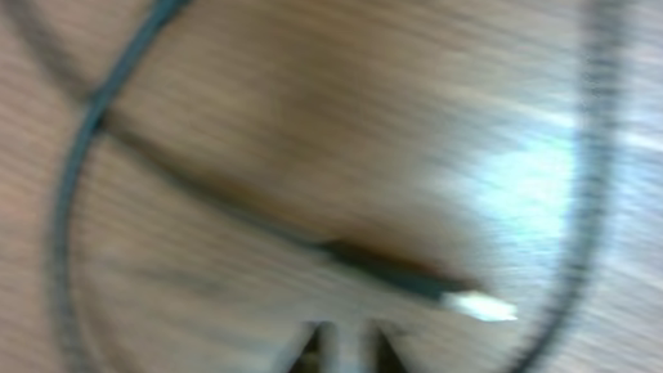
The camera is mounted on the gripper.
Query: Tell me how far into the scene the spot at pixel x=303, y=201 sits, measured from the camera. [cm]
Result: I'd estimate 12.3 cm.
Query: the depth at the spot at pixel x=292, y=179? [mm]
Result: Estimated at 122 mm.
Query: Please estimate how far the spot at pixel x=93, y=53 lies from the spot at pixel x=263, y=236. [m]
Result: About 0.074 m, straight-line.
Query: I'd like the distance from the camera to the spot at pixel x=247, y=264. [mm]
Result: Maybe 128 mm.
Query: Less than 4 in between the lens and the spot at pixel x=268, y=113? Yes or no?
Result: No.
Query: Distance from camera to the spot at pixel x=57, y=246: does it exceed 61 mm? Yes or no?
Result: Yes.
